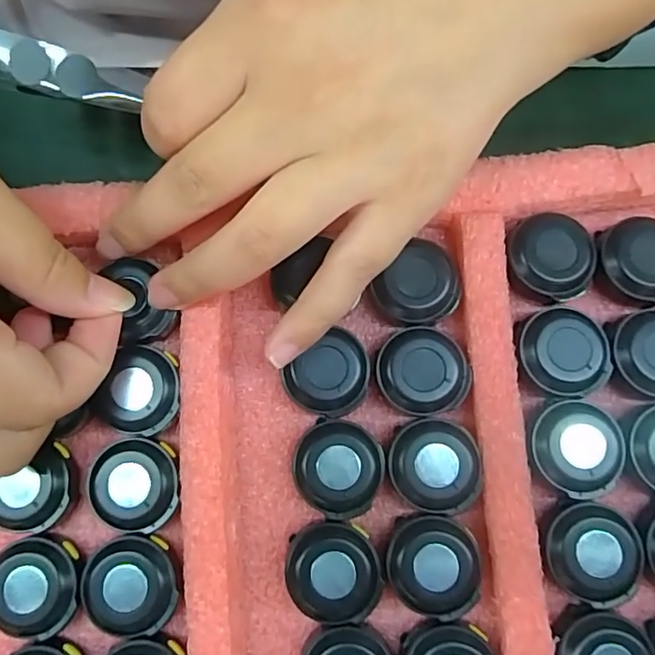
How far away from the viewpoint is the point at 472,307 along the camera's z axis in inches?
7.42

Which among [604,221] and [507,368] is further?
[604,221]

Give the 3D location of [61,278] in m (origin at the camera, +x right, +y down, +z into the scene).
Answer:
(-0.077, -0.014, 0.155)

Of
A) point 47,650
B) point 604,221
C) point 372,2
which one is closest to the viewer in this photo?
point 372,2

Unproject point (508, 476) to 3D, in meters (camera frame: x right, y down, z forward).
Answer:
(0.057, 0.047, 0.177)

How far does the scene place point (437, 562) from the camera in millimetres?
172

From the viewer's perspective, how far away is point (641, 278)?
192mm

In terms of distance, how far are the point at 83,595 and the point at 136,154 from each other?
17.5 cm

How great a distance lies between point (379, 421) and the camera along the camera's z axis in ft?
0.628

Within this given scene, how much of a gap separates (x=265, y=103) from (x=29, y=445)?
0.388 ft

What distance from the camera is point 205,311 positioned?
18.4 cm

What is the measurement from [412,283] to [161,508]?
4.35 inches

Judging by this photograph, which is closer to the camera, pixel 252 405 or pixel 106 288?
pixel 106 288

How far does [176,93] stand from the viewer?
0.147 metres

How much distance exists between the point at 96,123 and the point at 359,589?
0.687 ft

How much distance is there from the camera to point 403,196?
161 mm

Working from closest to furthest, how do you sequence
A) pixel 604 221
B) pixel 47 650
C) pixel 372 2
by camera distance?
pixel 372 2 < pixel 47 650 < pixel 604 221

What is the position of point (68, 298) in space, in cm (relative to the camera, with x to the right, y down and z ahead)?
(-7.6, -0.9, 15.7)

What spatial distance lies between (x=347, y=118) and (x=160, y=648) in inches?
6.51

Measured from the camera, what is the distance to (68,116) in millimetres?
225

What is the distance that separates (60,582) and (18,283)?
94 mm

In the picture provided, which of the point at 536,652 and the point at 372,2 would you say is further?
the point at 536,652

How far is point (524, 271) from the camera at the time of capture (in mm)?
193
